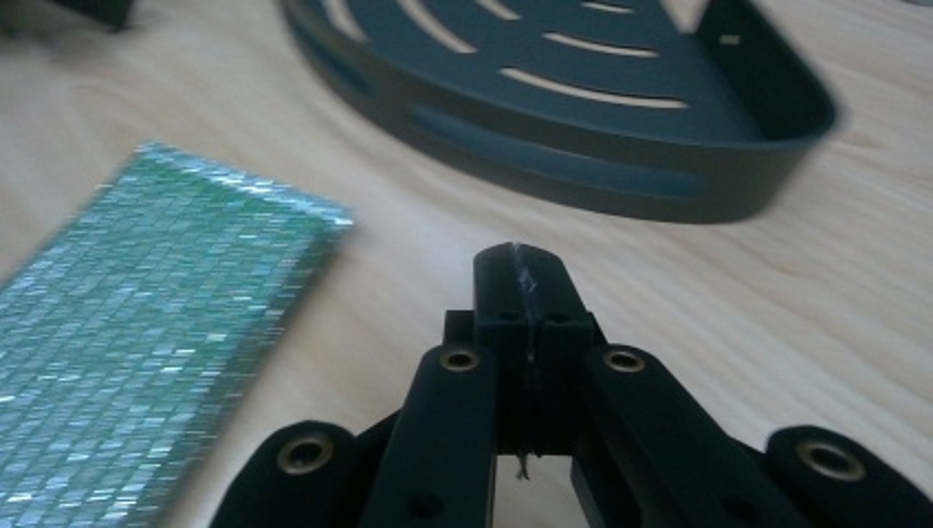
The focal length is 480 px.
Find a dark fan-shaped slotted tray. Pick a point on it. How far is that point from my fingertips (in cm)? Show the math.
Where the fingertips would meet: pixel (503, 291), depth ≈ 11.2 cm
Dark fan-shaped slotted tray: pixel (630, 117), depth ≈ 22.0 cm
Forward = object depth - fingertip depth = 22.0 - 11.2 = 10.8 cm
Right of the fingertips ≈ 6.7 cm
Down from the fingertips ≈ -7.4 cm
Distance = √(forward² + right² + down²) = √(10.8² + 6.7² + (-7.4)²) = 14.7 cm
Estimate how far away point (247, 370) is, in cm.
15.0
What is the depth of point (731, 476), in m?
0.050
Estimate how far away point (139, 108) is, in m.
0.219
